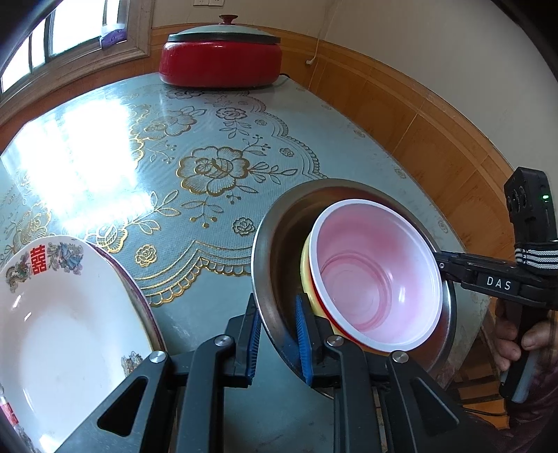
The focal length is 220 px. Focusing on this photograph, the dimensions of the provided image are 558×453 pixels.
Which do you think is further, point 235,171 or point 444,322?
point 235,171

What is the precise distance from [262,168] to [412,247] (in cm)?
18.9

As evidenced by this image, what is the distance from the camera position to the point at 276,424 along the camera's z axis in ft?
0.37

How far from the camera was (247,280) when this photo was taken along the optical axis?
0.565 ft

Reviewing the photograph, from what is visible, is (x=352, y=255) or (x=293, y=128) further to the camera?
(x=293, y=128)

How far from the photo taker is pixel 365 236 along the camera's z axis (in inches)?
6.22

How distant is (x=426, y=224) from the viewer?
10.86 inches

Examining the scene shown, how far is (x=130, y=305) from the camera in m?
0.09

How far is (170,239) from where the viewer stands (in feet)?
0.58

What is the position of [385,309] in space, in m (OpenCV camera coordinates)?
(0.091, 0.056, 0.154)

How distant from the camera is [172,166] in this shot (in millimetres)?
225

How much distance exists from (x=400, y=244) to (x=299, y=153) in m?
0.20

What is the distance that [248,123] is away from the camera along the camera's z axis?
0.31m

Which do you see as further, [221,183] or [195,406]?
[221,183]

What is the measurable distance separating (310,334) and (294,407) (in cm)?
9.5

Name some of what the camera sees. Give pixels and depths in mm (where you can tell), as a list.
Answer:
- steel basin (265, 244): 128 mm
- white plate (63, 331)
- yellow bowl (306, 265)
- red lidded electric pot (221, 59)

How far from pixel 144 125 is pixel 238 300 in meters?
0.32

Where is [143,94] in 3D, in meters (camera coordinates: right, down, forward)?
(-0.311, -0.347, 0.343)
